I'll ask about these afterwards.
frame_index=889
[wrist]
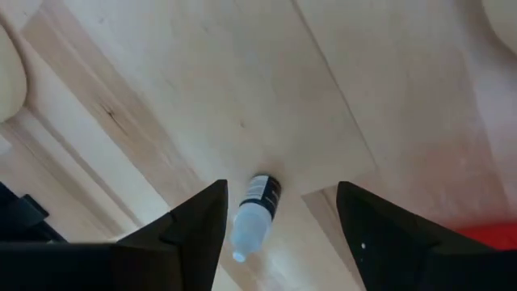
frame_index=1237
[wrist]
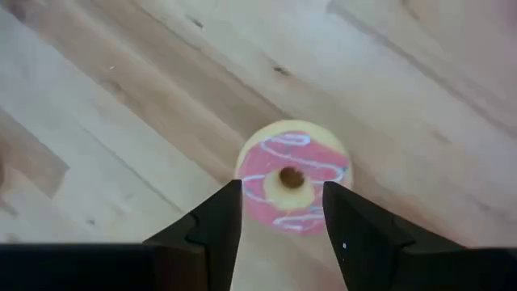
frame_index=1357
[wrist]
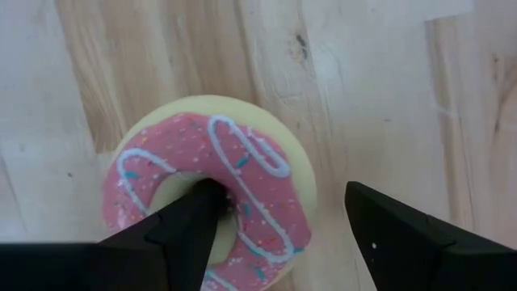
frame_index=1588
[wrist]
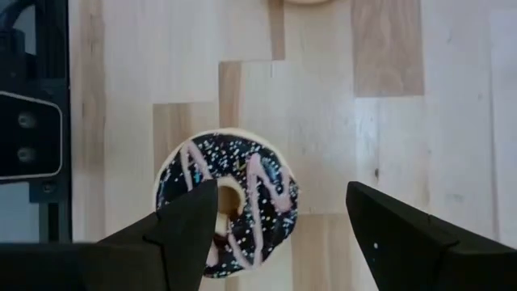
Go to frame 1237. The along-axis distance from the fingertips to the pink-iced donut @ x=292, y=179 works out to 6.9 cm.
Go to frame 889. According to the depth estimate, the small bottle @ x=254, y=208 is 12.0 cm from the camera.
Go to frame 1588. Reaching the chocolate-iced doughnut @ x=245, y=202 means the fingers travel 1.8 cm left, 2.0 cm down and 2.3 cm forward.
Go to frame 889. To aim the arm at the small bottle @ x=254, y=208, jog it 1.3 cm left and 1.3 cm down.
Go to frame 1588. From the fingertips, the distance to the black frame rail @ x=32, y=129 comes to 13.6 cm.
